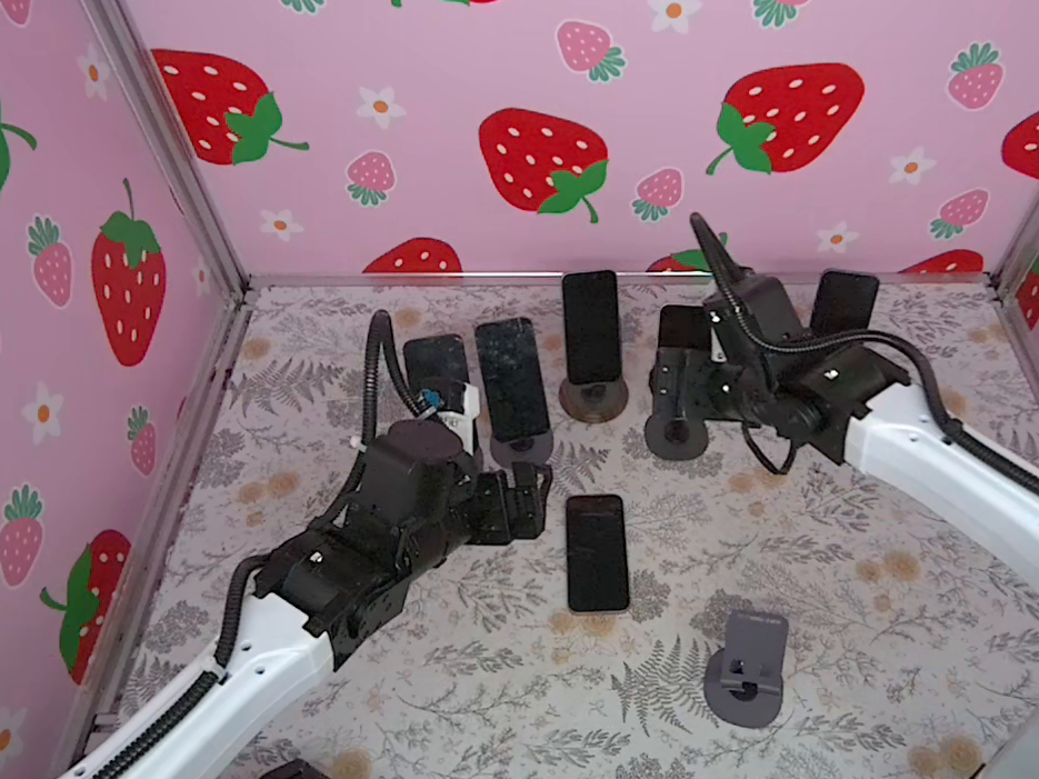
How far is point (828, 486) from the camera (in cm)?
101.2
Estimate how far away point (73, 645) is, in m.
0.894
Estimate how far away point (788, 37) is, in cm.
97.9
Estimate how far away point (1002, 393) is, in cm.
110.7
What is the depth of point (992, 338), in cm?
117.6
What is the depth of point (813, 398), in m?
0.587
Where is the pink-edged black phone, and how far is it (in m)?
(598, 562), 0.936 m
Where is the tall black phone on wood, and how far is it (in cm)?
(592, 337), 100.8 cm
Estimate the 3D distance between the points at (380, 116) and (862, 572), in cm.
82.4
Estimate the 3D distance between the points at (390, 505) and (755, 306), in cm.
31.1
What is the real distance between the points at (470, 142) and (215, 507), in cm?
56.8
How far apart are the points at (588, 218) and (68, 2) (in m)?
0.674
